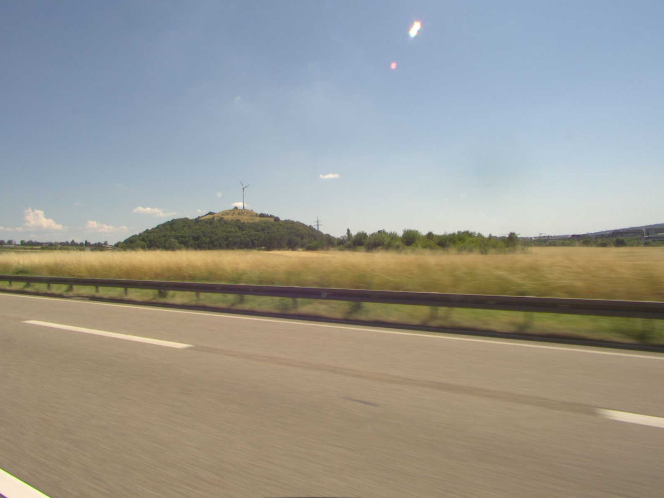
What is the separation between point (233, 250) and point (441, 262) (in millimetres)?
9654

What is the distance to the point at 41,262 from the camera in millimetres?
24946

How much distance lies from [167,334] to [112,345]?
134 cm

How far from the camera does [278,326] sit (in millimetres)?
9563

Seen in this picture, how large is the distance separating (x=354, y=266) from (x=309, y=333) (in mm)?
6114

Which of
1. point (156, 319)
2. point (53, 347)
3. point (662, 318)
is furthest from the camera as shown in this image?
point (156, 319)

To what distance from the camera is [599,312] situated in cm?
793

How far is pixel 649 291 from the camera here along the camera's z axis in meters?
10.6

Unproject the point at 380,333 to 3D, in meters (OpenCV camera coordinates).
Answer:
(1.03, 1.76, 8.83)

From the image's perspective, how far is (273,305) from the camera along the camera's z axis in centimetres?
1211

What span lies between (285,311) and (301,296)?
2.29ft

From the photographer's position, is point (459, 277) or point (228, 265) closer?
point (459, 277)

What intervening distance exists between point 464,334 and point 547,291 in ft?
13.1

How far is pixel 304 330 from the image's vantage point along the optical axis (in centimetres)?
915

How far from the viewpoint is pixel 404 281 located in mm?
13337

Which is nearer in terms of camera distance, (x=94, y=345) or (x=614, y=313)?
(x=94, y=345)

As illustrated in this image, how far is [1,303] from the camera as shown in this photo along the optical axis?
45.0 feet

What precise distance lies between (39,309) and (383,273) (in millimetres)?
11106

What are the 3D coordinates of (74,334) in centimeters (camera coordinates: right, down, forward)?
(-541, 172, 823)

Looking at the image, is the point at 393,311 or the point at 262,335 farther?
the point at 393,311

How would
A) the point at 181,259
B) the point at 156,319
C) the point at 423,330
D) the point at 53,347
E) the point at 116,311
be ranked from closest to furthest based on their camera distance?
1. the point at 53,347
2. the point at 423,330
3. the point at 156,319
4. the point at 116,311
5. the point at 181,259

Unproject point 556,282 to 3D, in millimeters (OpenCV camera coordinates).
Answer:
(6351, 934, 11926)

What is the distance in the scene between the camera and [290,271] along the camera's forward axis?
15.6 m
